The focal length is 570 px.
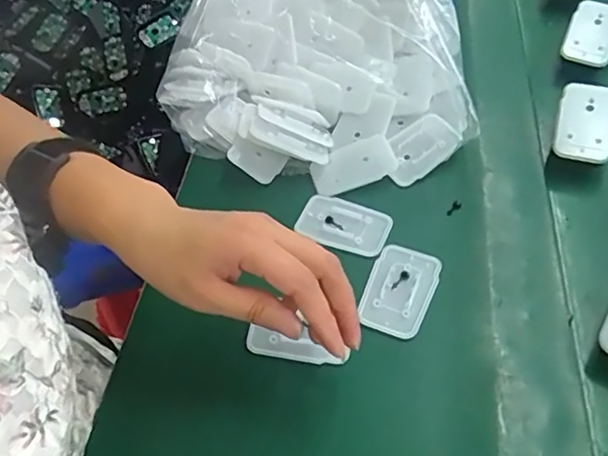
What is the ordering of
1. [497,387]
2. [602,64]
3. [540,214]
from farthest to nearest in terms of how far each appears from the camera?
[602,64] > [540,214] > [497,387]

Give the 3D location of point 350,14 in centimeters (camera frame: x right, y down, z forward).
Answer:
(4.2, -19.3, 50.9)

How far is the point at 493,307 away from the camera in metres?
0.394

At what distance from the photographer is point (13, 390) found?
0.759 ft

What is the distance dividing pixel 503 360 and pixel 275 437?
0.152 m

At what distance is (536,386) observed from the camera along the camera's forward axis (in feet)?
1.174

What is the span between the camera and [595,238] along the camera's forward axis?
42.1cm

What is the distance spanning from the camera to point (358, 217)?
0.445 meters

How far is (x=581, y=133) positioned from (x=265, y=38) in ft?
0.920

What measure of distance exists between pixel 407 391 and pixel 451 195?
0.163 meters

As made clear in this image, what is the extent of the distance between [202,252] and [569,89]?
338mm

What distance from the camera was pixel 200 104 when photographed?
1.612ft

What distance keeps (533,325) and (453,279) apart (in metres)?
0.060

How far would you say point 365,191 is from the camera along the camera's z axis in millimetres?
461

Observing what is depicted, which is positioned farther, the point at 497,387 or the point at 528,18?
the point at 528,18

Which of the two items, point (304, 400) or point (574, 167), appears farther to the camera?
point (574, 167)

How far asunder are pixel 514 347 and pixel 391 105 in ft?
0.747

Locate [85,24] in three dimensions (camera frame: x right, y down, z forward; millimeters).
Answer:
(-315, -294, 807)

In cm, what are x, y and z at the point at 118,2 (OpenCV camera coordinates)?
(-27.3, -33.3, 82.3)

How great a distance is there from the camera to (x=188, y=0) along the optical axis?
82.6 cm

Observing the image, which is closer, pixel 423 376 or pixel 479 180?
pixel 423 376

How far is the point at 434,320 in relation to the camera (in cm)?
39.2

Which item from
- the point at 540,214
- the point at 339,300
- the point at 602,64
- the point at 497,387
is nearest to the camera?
the point at 339,300
